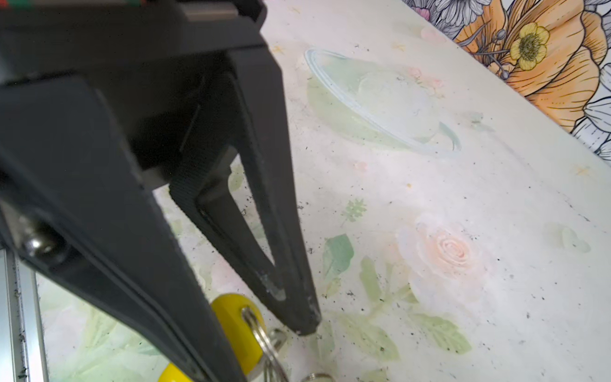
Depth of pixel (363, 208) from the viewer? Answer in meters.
0.360 meters
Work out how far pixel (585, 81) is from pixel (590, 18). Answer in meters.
0.079 meters
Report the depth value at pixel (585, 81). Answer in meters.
0.537 meters
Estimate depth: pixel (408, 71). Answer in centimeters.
55.9 centimeters
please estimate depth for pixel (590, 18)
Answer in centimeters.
52.2 centimeters
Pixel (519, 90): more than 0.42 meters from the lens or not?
Yes
